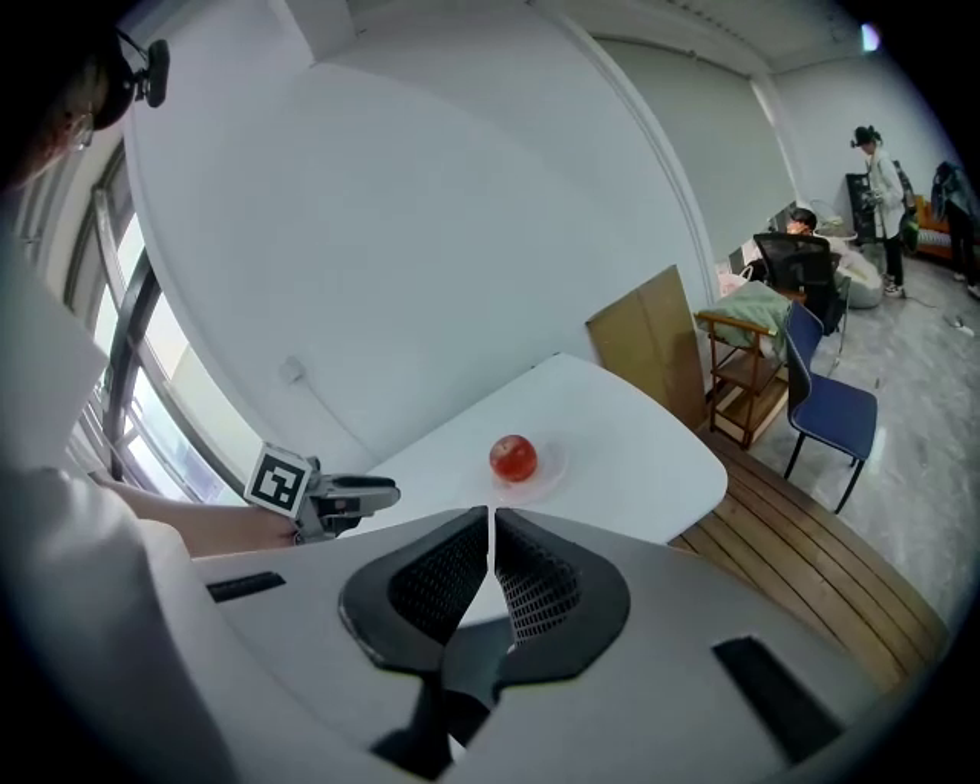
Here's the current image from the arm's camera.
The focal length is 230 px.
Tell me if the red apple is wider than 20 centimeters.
No.
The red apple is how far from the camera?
Roughly 35.5 centimeters.
